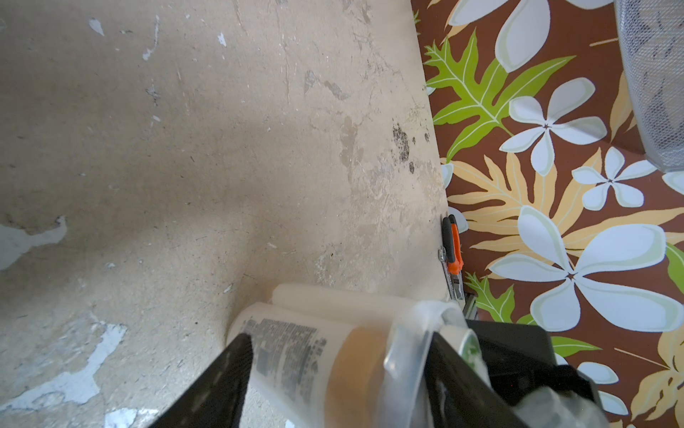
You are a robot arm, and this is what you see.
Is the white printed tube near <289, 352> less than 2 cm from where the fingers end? Nope
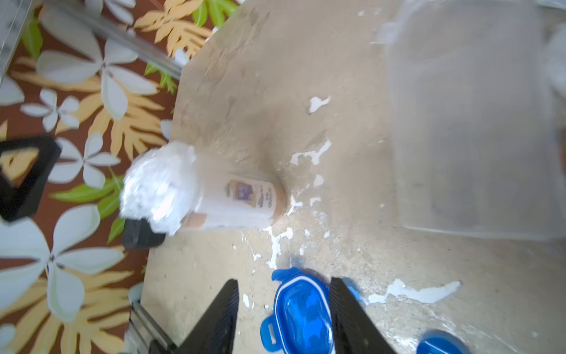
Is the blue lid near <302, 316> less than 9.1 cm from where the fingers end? Nope
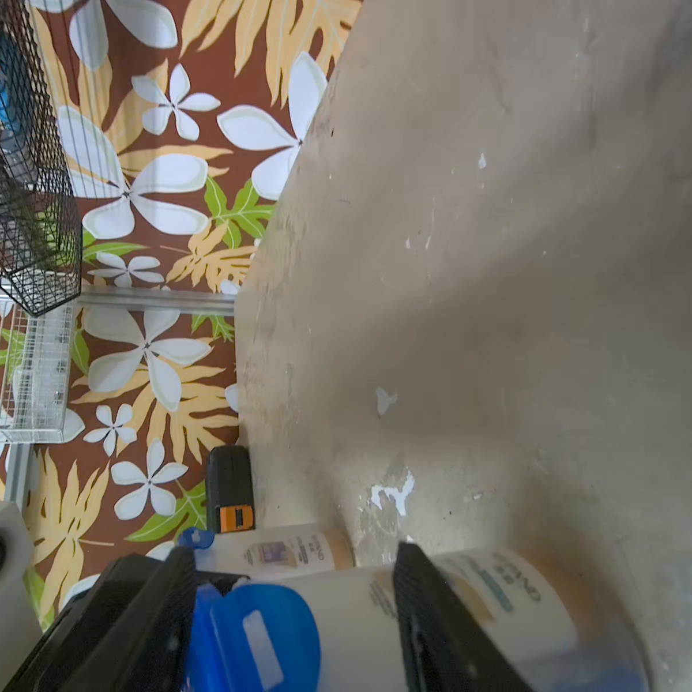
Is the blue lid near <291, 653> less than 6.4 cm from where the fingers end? Yep
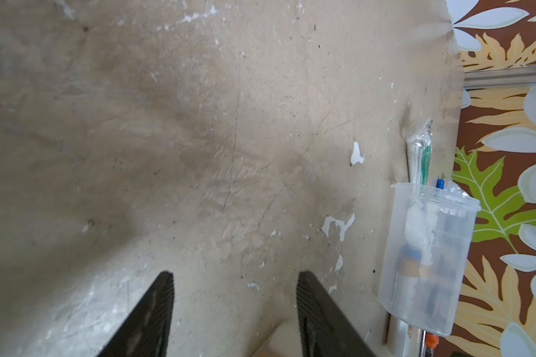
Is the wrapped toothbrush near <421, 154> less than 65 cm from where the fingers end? Yep
